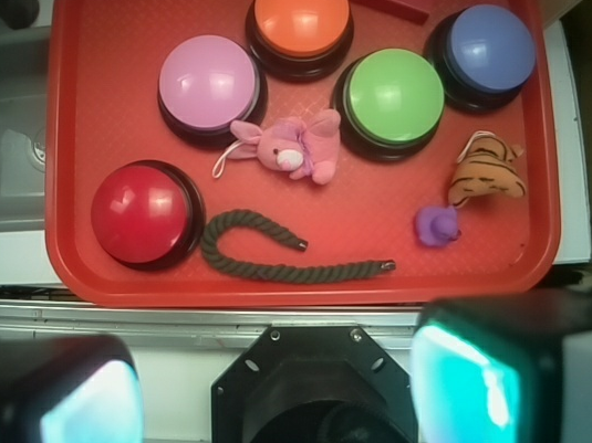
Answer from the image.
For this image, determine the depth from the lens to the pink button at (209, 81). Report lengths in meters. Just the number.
0.256

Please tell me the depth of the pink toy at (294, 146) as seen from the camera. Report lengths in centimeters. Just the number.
26.3

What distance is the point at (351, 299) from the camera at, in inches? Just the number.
11.1

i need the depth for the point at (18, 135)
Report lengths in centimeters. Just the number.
29.4

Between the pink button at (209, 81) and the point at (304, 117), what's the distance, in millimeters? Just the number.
79

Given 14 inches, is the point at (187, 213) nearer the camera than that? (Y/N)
Y.

